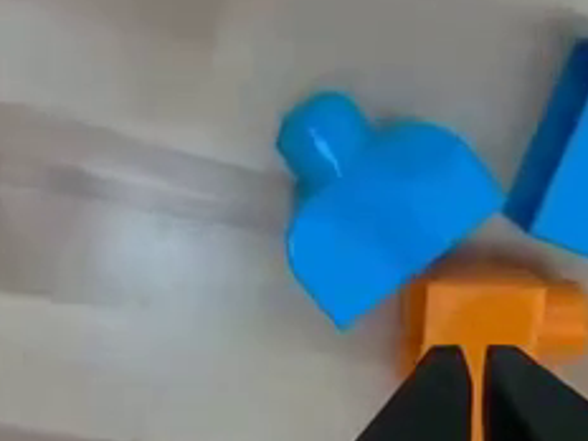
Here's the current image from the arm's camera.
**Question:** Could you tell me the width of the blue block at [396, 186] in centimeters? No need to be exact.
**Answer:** approx. 6 centimeters

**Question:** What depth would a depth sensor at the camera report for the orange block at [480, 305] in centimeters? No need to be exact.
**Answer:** approx. 25 centimeters

